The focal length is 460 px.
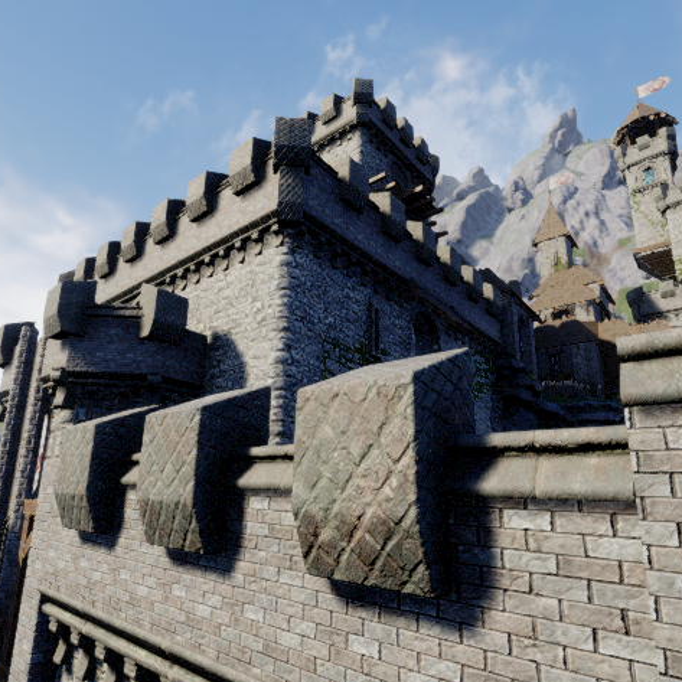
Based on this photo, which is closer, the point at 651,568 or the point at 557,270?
the point at 651,568

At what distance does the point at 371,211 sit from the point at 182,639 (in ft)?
60.6

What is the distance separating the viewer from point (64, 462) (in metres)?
7.78

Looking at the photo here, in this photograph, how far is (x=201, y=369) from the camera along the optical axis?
17.8 metres

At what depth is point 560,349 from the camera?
140ft

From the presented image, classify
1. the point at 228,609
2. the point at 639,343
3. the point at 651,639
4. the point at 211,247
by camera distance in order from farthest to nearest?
1. the point at 211,247
2. the point at 228,609
3. the point at 639,343
4. the point at 651,639

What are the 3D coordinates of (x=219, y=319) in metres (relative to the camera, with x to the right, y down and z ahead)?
(-4.89, -0.83, 18.17)

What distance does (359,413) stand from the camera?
410cm

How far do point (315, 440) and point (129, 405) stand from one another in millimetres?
14067

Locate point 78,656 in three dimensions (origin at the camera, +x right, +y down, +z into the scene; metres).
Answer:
(-4.93, 5.91, 7.79)

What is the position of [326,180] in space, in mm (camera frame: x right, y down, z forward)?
(-660, -6177, 18642)

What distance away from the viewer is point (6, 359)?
1984 centimetres

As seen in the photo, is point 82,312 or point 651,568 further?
point 82,312

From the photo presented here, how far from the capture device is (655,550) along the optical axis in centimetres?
302

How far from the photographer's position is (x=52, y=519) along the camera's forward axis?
28.6 feet

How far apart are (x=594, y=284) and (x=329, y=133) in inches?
1314

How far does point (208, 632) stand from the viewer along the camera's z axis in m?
5.25

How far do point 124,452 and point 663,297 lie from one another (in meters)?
65.3

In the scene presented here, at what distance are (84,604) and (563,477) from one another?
7797 millimetres

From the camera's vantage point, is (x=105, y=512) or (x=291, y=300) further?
(x=291, y=300)

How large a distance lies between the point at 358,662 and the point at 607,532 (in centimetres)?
245

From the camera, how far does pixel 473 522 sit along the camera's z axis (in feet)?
12.3

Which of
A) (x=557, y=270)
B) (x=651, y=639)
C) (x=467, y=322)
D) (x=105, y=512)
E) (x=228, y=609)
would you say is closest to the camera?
(x=651, y=639)
